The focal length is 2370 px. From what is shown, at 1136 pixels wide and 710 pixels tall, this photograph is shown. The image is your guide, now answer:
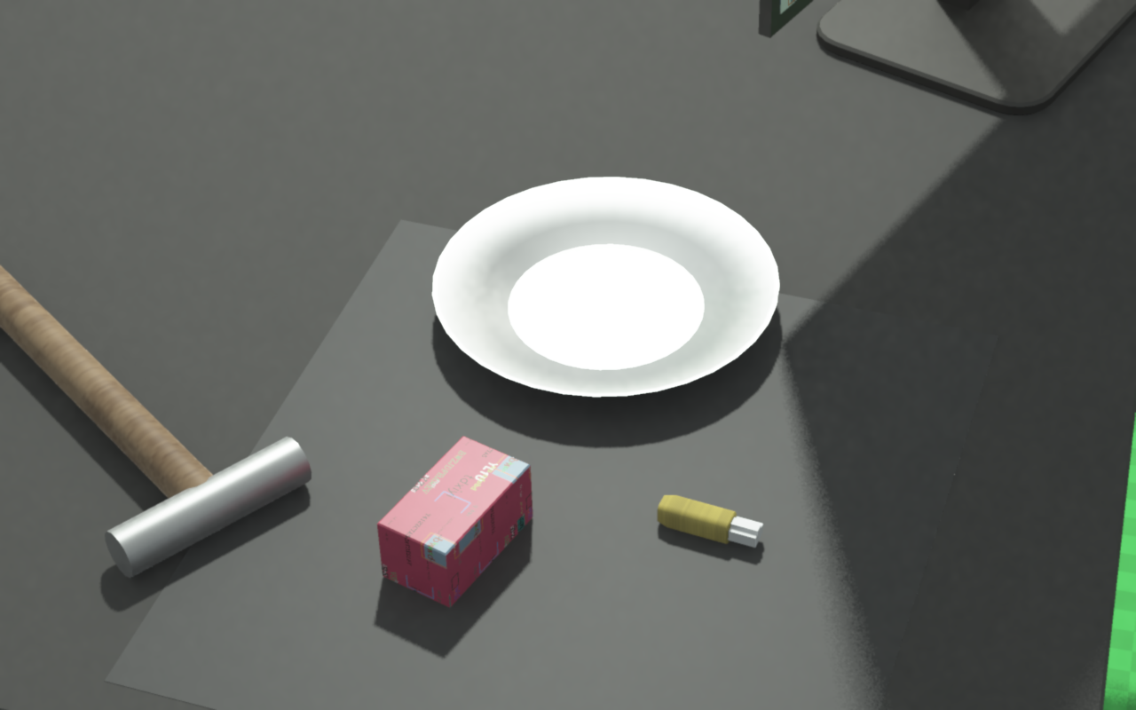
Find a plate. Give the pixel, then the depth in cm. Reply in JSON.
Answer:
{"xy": [605, 287], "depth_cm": 138.0}

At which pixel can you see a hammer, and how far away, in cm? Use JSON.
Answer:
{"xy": [149, 445], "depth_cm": 125.7}

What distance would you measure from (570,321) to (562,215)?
0.291ft

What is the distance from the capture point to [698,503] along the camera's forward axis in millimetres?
1228

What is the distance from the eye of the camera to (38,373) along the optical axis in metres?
1.341

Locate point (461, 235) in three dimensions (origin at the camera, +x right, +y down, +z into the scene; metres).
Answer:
(-0.062, -0.070, 1.392)

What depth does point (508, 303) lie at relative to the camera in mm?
1371

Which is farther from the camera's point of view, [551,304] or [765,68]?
[765,68]

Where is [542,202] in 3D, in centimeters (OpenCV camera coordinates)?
(-1.5, -9.1, 142.0)

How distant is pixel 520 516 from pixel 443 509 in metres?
0.053

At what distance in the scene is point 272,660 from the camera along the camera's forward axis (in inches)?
46.14

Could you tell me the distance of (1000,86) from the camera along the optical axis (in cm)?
151.5

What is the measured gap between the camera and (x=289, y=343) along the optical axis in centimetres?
135.6

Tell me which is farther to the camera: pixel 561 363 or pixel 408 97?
pixel 408 97

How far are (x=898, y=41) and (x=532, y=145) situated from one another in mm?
258

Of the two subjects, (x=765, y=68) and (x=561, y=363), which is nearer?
(x=561, y=363)

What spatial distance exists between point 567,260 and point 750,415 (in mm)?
168

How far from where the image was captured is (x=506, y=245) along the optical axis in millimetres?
1399

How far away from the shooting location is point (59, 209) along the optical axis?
57.36 inches
